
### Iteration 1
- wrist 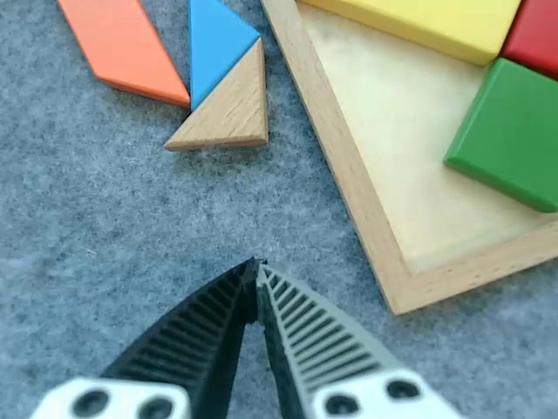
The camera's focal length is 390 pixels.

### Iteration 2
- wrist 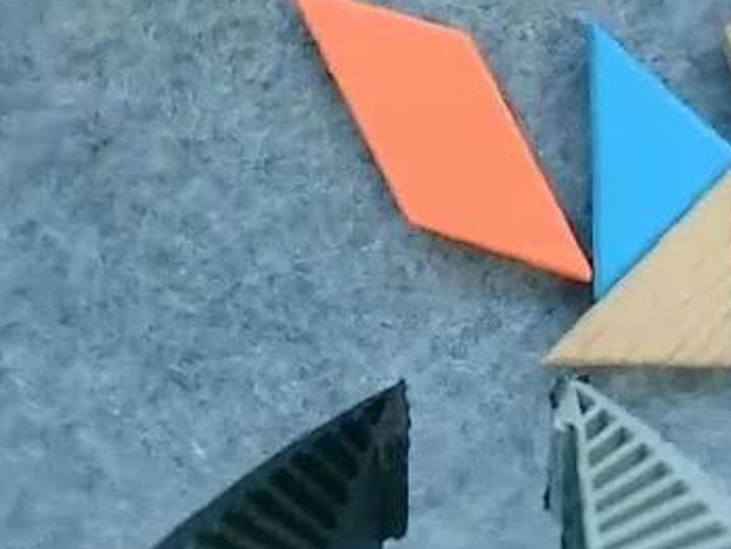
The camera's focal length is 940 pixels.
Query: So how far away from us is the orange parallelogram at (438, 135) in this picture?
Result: about 6.5 in
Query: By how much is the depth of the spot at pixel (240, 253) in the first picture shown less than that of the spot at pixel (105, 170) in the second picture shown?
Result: 2.3 in
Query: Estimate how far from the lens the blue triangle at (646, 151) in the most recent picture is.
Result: about 6.2 in
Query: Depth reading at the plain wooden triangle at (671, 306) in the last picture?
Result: about 6.2 in
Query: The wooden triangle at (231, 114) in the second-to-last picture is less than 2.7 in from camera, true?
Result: no
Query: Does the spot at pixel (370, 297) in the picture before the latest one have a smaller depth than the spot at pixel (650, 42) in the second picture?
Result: yes
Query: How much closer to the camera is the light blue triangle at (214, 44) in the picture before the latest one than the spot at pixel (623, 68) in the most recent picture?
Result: 1.1 in
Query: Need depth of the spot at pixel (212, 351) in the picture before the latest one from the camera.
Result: about 3.5 in
